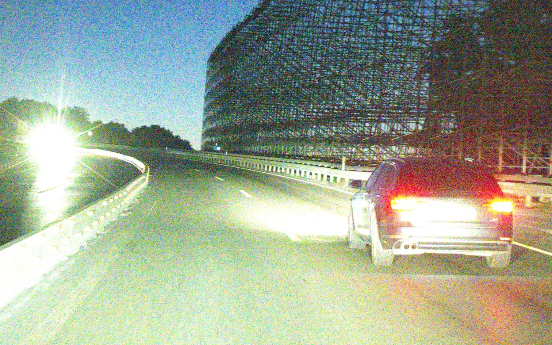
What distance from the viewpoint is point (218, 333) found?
34.8 ft

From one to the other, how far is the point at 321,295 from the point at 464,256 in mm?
2151

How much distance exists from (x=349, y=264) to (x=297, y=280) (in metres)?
2.31

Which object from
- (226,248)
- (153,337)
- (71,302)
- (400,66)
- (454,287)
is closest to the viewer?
(153,337)

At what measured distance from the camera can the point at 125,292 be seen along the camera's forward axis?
13.3 meters

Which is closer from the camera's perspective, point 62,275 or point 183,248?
point 62,275

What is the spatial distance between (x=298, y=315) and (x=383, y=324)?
890mm

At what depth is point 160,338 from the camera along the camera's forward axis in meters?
10.2

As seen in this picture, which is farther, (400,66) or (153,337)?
(400,66)

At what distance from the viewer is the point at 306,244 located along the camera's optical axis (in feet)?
66.3

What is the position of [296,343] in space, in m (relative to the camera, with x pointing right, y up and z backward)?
(0.17, -1.36, -10.04)

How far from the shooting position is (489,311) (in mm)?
12435

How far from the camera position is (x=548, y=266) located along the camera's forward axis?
17560mm

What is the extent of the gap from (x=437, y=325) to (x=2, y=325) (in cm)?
385

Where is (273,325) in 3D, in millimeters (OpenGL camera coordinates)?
(-19, -1331, -10998)

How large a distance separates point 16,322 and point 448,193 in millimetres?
5800

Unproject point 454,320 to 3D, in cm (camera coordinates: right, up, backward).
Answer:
(165, -136, -1163)

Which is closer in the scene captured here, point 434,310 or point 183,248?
point 434,310

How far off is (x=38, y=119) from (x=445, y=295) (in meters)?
68.2

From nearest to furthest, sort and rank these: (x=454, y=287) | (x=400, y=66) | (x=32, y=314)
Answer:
1. (x=32, y=314)
2. (x=454, y=287)
3. (x=400, y=66)

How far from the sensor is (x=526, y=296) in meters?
13.8

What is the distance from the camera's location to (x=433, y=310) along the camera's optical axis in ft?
40.6

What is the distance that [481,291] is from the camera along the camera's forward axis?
1412cm
